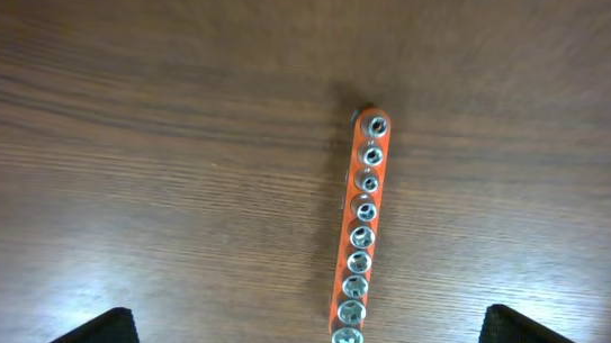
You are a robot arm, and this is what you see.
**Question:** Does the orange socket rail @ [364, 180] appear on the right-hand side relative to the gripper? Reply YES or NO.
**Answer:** YES

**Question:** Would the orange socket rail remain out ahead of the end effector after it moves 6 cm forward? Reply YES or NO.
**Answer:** YES

